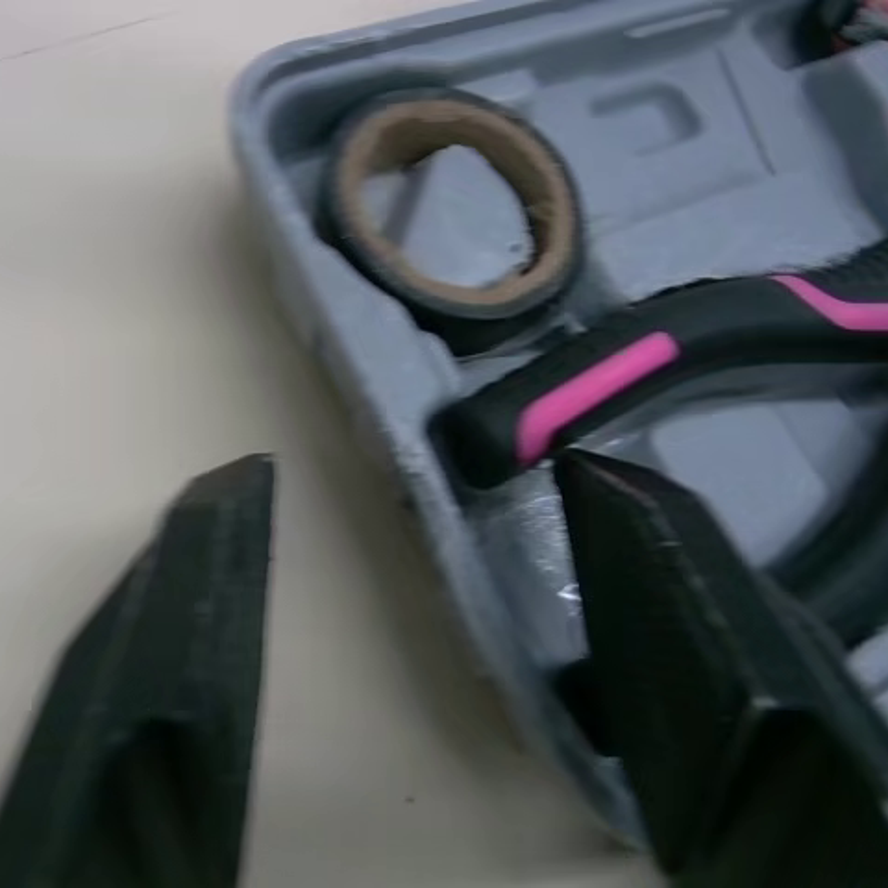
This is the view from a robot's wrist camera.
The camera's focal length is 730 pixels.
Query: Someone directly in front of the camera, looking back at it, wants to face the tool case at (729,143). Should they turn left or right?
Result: left
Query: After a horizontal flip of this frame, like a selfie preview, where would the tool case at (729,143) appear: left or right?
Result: left
